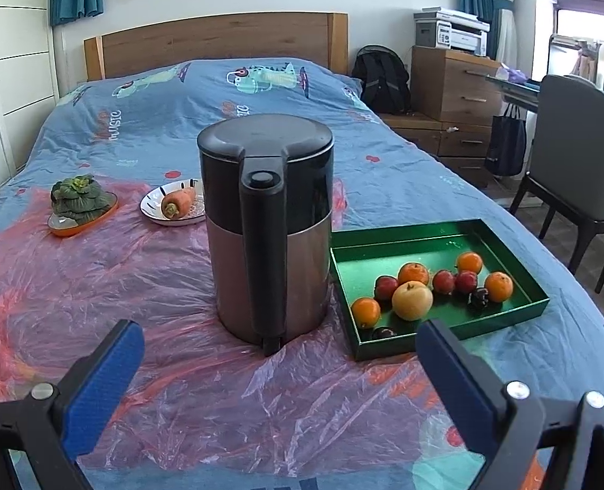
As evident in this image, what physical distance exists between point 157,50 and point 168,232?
1519mm

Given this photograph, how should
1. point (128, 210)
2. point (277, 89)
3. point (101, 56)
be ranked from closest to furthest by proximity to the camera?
1. point (128, 210)
2. point (277, 89)
3. point (101, 56)

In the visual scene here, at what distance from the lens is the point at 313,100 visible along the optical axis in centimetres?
132.7

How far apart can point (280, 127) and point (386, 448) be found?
12.70 inches

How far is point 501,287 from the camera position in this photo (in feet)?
1.281

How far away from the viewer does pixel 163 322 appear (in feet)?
1.268

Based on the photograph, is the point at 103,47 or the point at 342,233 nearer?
the point at 342,233

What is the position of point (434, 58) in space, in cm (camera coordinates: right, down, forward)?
(78.0, -105.1, 153.1)

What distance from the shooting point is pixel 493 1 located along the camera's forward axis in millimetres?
1416

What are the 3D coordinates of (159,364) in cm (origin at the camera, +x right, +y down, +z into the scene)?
(-16.0, 13.9, 32.9)

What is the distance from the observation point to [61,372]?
0.974 ft

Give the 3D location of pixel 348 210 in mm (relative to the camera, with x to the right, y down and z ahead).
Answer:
(90, -67, 622)

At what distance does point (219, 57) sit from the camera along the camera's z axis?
155.4 cm

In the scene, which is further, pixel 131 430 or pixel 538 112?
pixel 538 112

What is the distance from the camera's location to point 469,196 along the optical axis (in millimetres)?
684

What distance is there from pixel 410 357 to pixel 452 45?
1874 mm

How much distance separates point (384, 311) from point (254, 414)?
21.0 cm

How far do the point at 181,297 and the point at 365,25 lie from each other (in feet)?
6.256

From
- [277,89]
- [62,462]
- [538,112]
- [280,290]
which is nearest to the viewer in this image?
[62,462]

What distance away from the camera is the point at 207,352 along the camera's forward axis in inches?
13.71

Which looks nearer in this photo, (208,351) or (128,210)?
(208,351)

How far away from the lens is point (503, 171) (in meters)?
1.541

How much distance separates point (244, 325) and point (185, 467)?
178 millimetres
